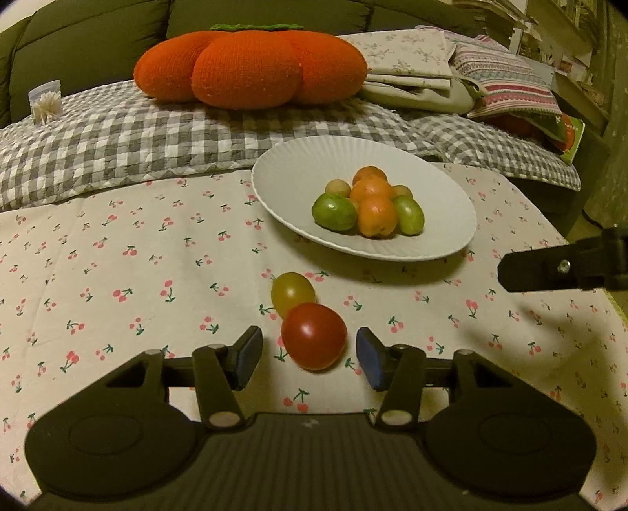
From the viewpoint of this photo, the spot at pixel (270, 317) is 0.188 metres away.
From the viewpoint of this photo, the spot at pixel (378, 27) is 0.659 metres away.
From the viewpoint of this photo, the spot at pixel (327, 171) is 0.305 metres away.
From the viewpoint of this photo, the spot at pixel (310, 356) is 0.153 metres away.
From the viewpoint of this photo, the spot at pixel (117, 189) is 0.271 metres away.
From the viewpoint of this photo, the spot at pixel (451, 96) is 0.468 metres away.
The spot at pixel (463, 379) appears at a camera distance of 0.072 metres.
